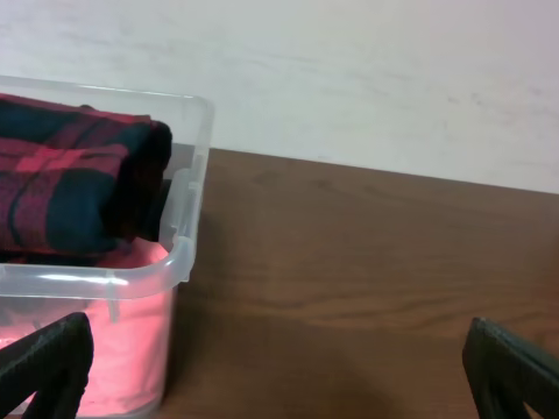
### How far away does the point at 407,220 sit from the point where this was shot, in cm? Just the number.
49.8

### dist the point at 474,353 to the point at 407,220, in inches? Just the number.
16.7

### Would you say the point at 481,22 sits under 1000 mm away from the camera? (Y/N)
Y

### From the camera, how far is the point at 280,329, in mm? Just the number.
315

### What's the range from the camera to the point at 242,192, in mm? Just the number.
503

